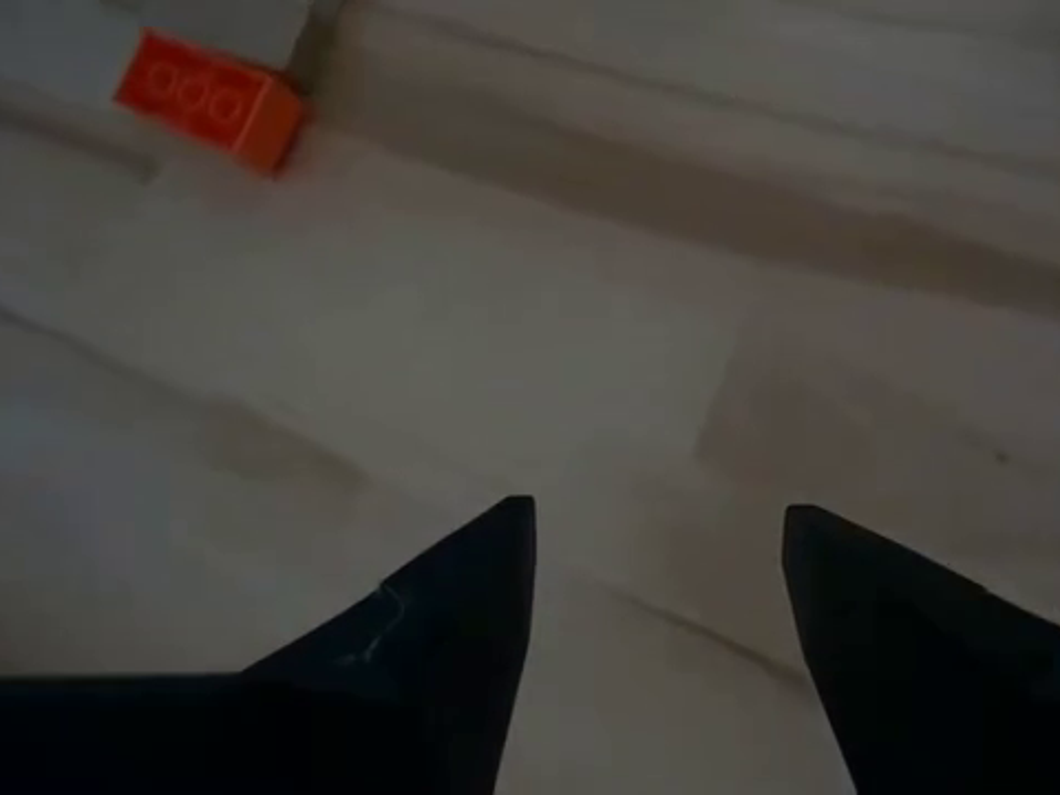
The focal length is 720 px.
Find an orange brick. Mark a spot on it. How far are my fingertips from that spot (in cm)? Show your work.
Where the fingertips would meet: at (671, 524), depth ≈ 10.9 cm
Orange brick: at (208, 96), depth ≈ 26.1 cm
Ahead = object depth − fingertip depth = 26.1 − 10.9 = 15.2 cm
Right of the fingertips ≈ -15.5 cm
Down from the fingertips ≈ -13.1 cm
Distance = √(ahead² + right² + down²) = √(15.2² + (-15.5)² + (-13.1)²) = 25.4 cm
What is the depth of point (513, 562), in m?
0.086
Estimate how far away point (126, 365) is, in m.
0.282
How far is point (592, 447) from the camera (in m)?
0.235
